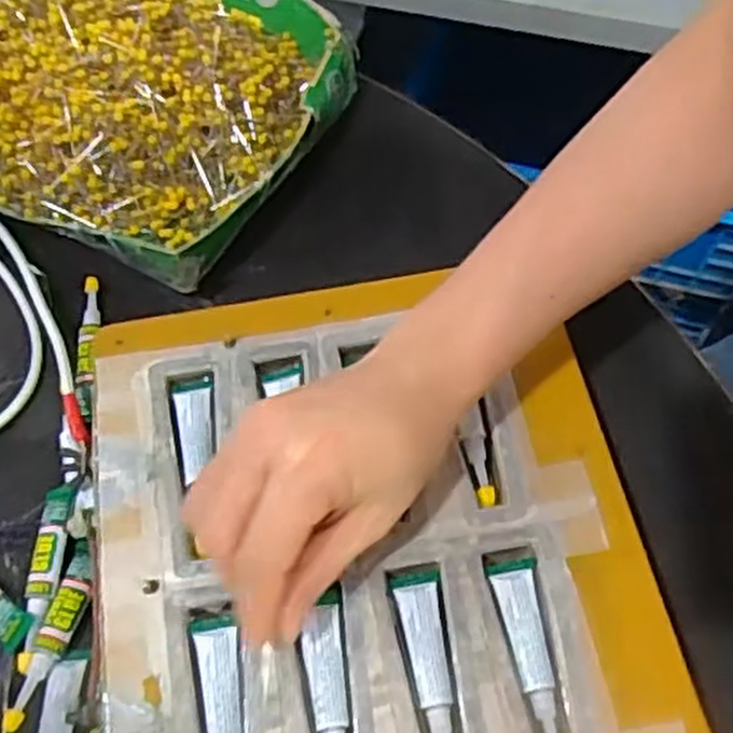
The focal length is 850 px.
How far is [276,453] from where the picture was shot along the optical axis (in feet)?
0.968

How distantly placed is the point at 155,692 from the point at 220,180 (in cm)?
28.8

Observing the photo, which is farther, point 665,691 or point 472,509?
point 472,509

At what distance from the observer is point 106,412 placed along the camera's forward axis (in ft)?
1.288

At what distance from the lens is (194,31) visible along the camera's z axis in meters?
0.523

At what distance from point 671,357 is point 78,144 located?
34.5 centimetres

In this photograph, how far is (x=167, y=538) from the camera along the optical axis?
14.19 inches

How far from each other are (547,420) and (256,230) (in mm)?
205

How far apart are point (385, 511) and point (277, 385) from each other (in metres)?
0.106

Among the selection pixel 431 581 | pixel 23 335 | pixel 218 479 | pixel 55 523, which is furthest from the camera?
pixel 23 335

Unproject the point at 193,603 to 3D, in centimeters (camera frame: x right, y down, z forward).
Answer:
(-7.1, 9.8, 34.8)

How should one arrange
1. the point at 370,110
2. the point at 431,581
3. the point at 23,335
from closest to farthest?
1. the point at 431,581
2. the point at 23,335
3. the point at 370,110

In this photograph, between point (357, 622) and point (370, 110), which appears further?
point (370, 110)

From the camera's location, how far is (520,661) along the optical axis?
33.4 cm

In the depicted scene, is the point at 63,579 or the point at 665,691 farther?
the point at 63,579

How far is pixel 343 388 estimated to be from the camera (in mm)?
322

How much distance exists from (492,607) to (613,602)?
1.93 inches

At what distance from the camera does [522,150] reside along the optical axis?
0.746 metres

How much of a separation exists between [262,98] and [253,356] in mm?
182

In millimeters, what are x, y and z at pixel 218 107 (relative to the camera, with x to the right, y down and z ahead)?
(-86, -151, 498)

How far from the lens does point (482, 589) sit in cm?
34.8

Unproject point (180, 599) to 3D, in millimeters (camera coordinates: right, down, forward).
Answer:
(-77, 96, 348)

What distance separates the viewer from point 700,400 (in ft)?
1.431
